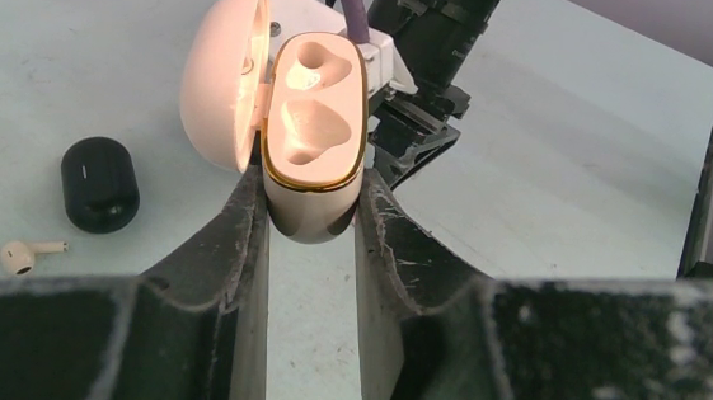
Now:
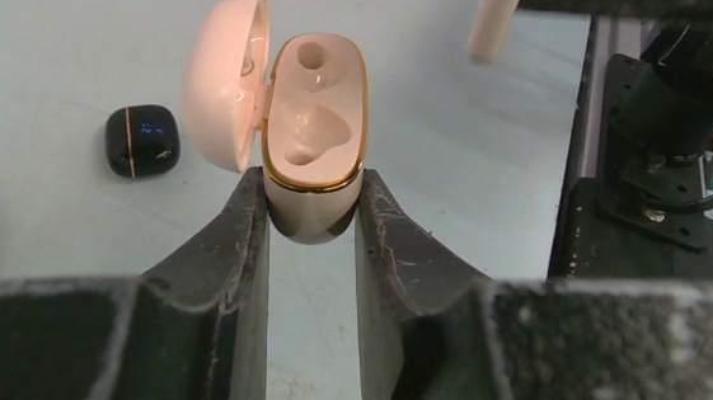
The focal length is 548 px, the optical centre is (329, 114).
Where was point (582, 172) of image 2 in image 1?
[701, 256]
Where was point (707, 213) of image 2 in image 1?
out of view
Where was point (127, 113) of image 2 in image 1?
hidden
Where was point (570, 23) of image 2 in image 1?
[692, 108]
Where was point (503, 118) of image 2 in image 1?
[619, 187]
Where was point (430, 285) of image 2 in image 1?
on the gripper
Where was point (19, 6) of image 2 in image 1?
[178, 5]
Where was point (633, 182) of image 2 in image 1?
out of view
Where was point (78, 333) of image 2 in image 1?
on the gripper
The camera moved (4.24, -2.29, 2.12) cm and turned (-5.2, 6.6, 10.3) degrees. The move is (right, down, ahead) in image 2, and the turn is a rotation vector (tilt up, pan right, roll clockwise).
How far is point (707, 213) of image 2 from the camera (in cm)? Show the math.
In image 1: out of view, so can't triangulate
Depth ≈ 37.7 cm
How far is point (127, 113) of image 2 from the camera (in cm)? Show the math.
In image 1: hidden, so can't triangulate
Depth ≈ 34.8 cm
